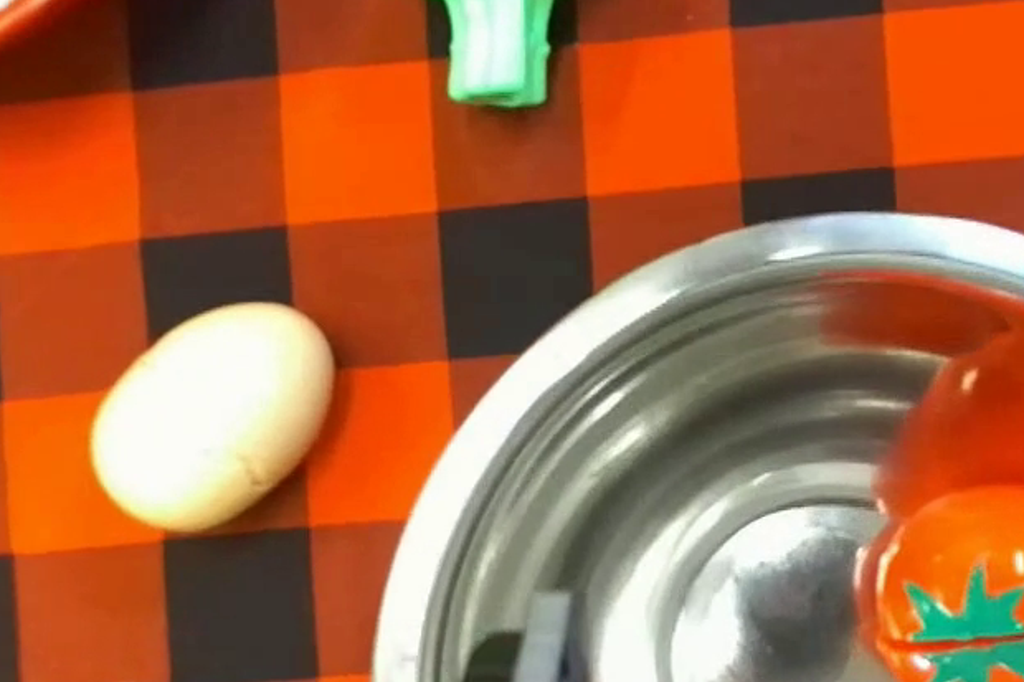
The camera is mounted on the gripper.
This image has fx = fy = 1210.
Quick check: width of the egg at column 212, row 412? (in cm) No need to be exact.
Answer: around 4 cm
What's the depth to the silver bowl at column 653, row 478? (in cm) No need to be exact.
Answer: around 29 cm
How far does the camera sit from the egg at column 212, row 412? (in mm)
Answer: around 284 mm
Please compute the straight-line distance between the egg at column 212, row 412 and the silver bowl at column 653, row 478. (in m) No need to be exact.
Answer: around 0.10 m
